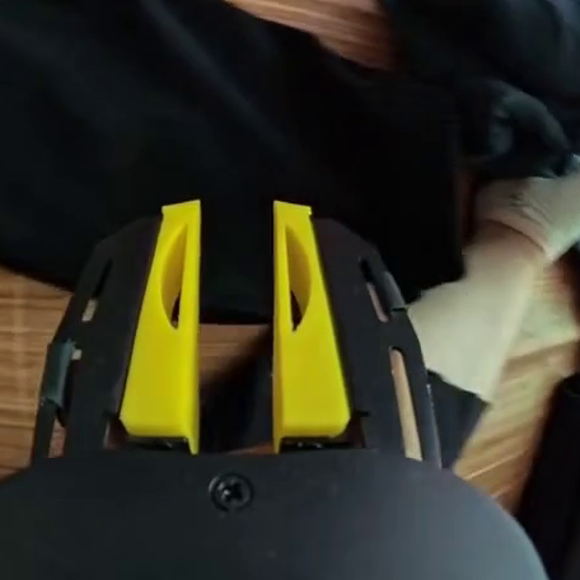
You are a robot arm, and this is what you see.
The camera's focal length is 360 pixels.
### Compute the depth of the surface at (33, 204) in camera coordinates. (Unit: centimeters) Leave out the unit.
31.0

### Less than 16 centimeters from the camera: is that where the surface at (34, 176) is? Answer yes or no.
no

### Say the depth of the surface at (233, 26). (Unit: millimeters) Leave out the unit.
360

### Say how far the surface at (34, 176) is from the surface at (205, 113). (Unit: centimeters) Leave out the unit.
20.7

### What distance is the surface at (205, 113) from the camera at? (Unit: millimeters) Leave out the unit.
353

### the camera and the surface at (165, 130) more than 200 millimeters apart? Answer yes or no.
yes

